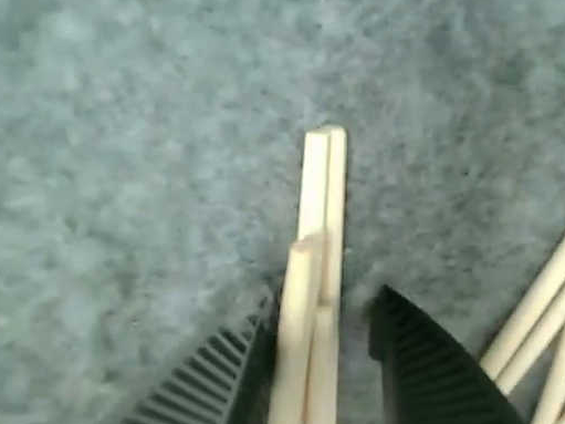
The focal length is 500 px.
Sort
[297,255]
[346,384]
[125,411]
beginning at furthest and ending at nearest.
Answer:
[346,384] > [297,255] > [125,411]

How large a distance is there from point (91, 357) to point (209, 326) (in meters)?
0.027

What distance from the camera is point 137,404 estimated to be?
89mm

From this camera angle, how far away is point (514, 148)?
117mm

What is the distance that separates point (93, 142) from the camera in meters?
0.098

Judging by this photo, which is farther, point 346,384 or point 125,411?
point 346,384

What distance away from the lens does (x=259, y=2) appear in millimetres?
94

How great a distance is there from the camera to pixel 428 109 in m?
0.109

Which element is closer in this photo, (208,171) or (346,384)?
(208,171)

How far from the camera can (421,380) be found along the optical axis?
0.093 metres

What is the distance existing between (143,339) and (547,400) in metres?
0.115

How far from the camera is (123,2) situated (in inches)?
3.55

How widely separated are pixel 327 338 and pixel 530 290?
0.058 meters

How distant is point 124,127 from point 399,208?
0.206 ft

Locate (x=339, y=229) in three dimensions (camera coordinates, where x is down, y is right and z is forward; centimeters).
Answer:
(0.4, 1.3, 11.2)

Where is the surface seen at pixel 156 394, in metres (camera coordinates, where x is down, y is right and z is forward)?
(0.033, -0.023, 0.092)

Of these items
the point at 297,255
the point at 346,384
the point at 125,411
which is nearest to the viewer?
the point at 125,411

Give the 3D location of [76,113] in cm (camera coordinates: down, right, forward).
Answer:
(-1.8, -3.8, 9.6)

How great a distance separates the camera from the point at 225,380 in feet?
0.317

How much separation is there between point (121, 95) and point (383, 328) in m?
0.073

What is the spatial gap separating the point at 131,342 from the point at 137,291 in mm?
14

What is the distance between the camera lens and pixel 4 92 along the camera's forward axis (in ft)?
0.302
